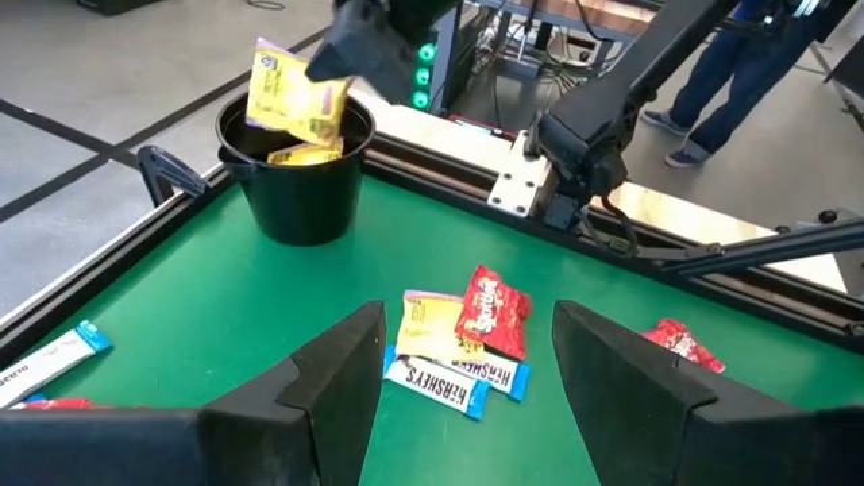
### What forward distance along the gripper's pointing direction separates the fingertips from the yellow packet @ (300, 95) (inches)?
11.2 inches.

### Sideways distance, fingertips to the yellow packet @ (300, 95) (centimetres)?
Left 12.2 centimetres.

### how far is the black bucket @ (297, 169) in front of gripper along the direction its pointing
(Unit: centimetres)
27.7 centimetres.

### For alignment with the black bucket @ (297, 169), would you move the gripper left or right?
Left.

